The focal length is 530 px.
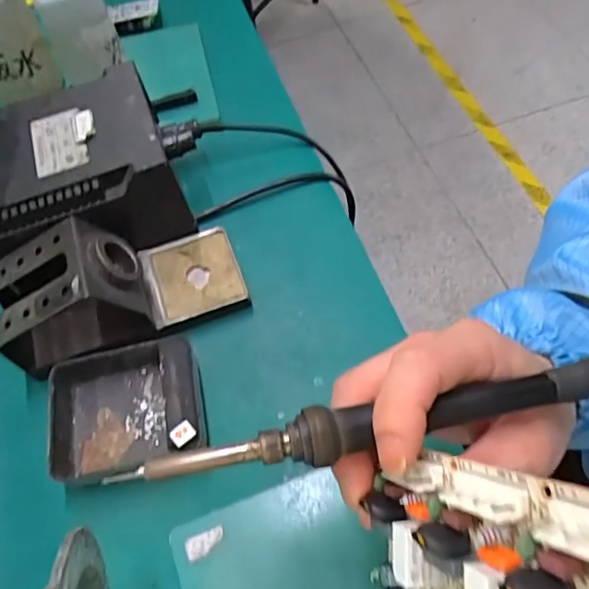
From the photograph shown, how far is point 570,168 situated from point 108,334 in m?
1.295

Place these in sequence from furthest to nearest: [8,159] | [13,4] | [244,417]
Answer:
1. [13,4]
2. [8,159]
3. [244,417]

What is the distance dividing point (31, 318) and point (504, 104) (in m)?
1.451

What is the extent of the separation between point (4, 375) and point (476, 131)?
4.411ft

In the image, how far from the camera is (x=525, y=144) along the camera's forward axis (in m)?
1.384

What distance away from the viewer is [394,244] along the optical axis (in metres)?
1.268

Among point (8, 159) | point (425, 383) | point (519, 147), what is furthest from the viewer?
point (519, 147)

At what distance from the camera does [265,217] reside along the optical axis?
43.2cm

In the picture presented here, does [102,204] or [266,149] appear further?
[266,149]

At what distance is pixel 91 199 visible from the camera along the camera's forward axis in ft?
1.158

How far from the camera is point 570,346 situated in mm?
252

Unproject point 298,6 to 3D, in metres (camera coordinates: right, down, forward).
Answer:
(0.013, -0.881, 1.665)

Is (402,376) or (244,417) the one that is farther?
(244,417)

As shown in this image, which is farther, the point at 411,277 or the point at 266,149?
the point at 411,277

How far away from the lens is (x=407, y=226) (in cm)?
128.3

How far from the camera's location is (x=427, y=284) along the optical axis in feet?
4.012

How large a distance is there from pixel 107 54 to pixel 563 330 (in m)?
0.418

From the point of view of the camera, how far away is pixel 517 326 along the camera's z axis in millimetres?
274

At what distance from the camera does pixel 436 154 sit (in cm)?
140.3

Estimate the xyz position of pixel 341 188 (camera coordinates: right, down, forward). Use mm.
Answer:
(39, -89, 453)

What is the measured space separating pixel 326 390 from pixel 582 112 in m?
1.371

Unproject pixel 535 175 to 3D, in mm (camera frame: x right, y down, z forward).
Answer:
(591, -289, 1312)

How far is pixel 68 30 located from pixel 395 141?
3.647ft
